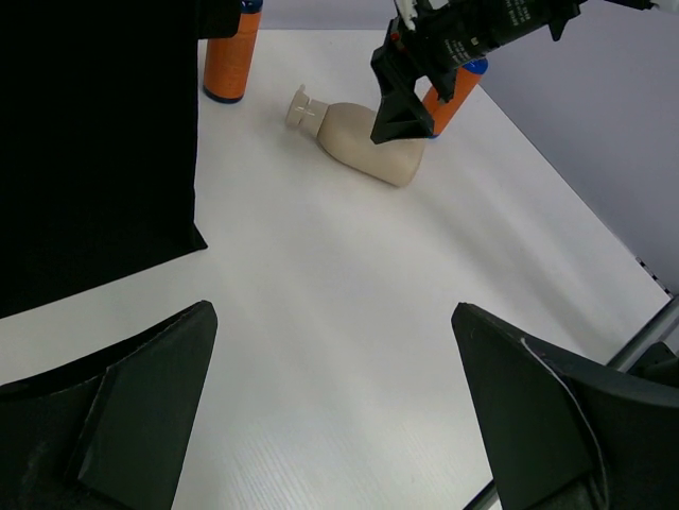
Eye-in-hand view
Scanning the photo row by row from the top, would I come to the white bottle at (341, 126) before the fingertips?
yes
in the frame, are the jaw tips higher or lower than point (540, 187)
lower
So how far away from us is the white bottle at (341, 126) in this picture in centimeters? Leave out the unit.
53.0
